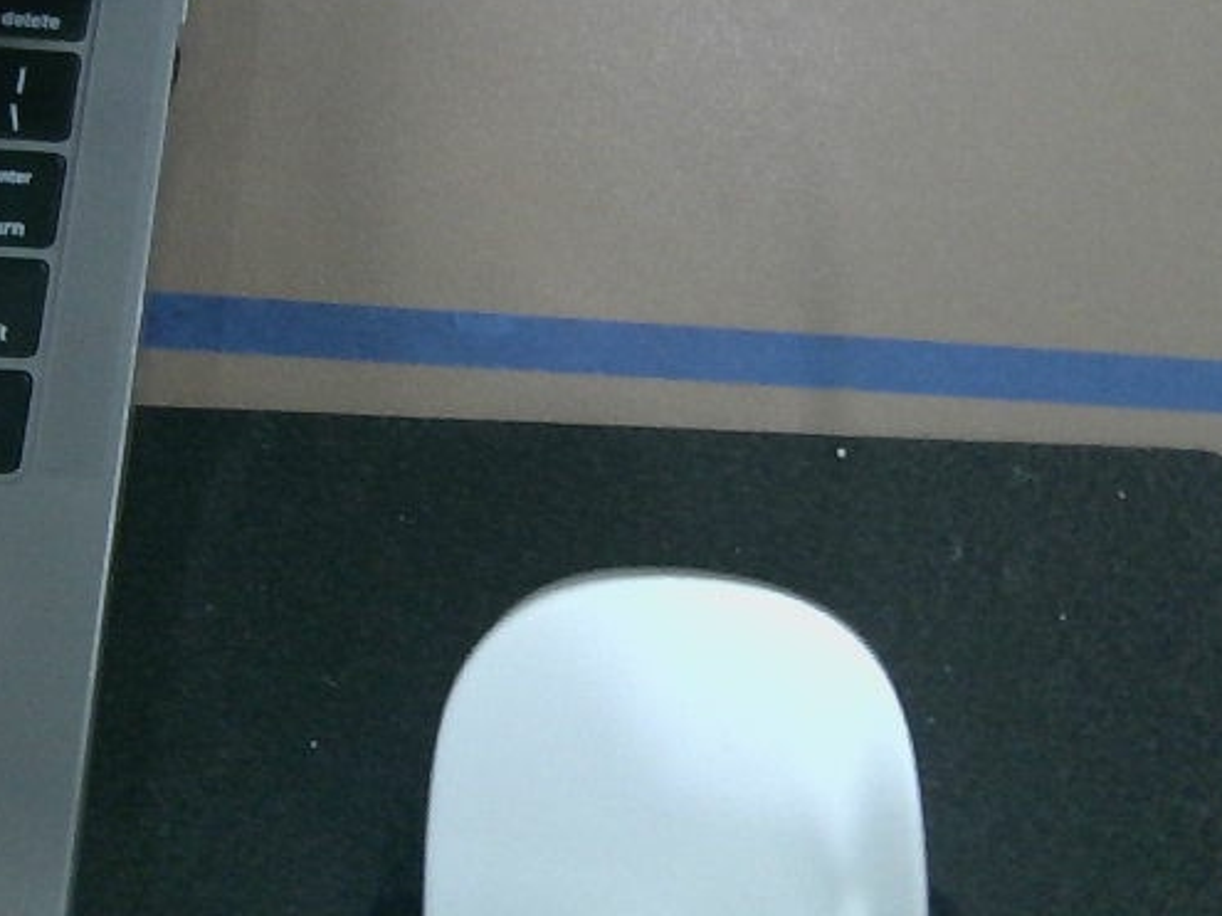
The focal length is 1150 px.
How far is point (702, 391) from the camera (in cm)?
20.3
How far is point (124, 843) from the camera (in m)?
0.178
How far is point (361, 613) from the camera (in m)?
0.189
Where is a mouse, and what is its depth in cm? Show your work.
Location: (667, 741)
Edge pixels: (438, 743), (912, 743)
Span in the image = 912 - 438 = 474 px
True span ≈ 6.2 cm
Distance from the camera = focal length × true span / span in the image = 1150 × 6.2 / 474 = 15.0 cm
